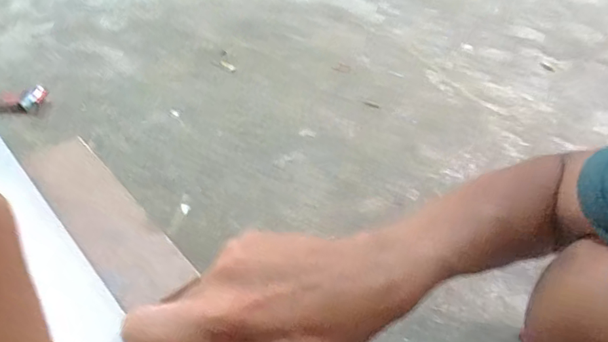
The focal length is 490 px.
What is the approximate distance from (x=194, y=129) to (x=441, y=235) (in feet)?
2.69

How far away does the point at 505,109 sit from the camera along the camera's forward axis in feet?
3.75

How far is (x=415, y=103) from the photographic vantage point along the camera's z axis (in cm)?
116.2

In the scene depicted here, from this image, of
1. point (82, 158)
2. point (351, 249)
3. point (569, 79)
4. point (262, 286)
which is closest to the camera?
point (262, 286)

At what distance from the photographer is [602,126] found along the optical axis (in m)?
1.17

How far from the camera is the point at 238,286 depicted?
0.23 meters

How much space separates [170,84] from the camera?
117.4cm

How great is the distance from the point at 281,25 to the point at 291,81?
301mm

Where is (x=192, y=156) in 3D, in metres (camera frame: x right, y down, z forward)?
(-0.226, -0.030, 0.989)

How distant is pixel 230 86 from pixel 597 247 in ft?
3.33

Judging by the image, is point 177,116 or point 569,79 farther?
point 569,79

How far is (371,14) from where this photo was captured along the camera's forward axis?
1.56m

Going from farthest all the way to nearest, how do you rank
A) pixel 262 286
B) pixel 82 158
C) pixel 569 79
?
pixel 569 79, pixel 82 158, pixel 262 286

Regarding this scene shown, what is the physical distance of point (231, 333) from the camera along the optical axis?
0.717ft

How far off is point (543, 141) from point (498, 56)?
32.6 centimetres

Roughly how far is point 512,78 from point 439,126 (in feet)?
1.01

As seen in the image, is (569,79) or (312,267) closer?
(312,267)

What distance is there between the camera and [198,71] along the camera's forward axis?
1234 mm

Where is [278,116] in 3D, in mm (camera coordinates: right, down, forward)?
(-58, -120, 1089)

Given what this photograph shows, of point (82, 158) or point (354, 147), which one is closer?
point (82, 158)

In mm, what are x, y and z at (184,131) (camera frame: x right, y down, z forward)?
(-254, -84, 1040)

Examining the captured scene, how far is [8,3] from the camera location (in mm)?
1433

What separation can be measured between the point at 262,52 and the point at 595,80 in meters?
0.87
